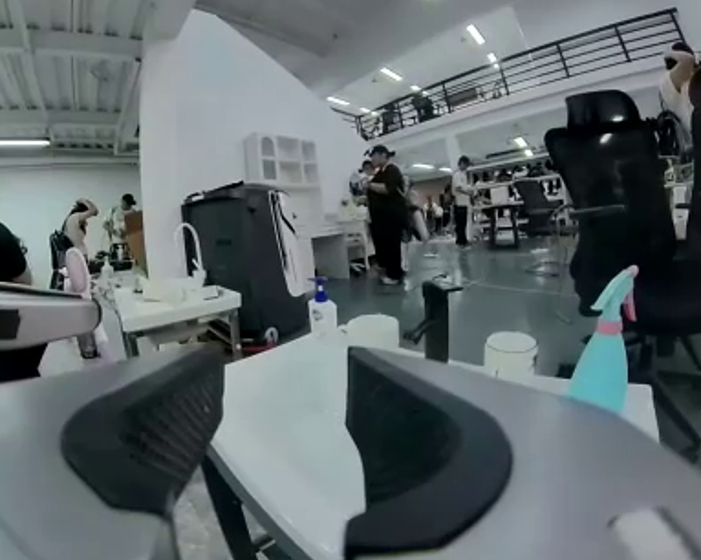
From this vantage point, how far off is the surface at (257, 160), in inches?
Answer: 106.7 in
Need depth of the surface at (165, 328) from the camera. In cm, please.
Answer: 94.1 cm
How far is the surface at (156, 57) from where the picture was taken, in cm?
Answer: 124.8 cm
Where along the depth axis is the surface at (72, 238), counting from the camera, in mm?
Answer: 1973 mm
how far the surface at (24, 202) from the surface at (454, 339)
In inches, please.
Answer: 199.2 in
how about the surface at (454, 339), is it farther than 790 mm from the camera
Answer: Yep
